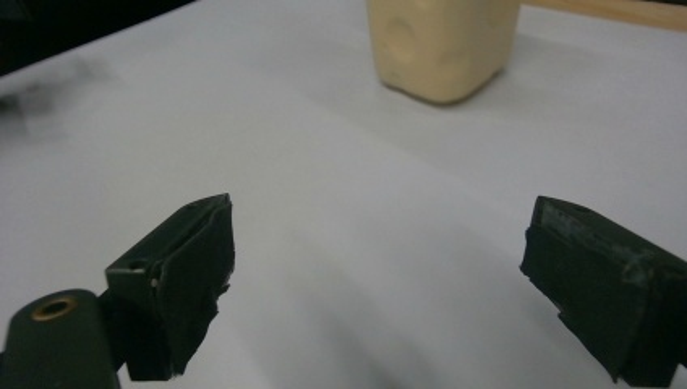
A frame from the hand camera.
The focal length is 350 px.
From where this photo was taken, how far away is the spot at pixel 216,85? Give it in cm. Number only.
33.6
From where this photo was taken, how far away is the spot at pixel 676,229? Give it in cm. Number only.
16.0
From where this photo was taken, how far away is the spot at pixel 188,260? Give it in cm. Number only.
7.0
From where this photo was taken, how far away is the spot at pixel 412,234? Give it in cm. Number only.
18.4
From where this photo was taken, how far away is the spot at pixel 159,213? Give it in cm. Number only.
22.7
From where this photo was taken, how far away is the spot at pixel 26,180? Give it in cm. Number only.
27.8
